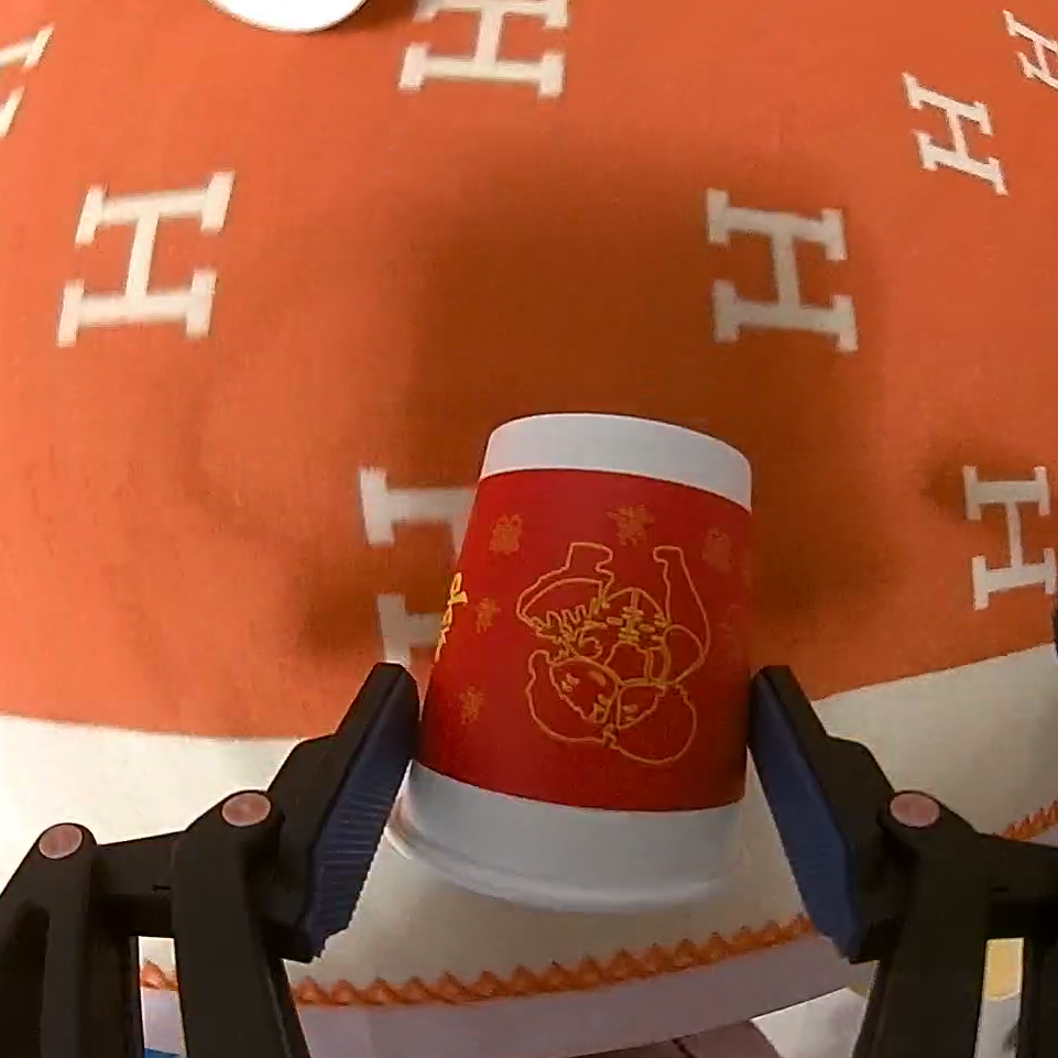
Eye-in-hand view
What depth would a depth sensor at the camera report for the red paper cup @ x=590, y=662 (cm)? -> ~10.0 centimetres
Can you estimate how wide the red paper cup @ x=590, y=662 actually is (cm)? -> ~5.4 centimetres
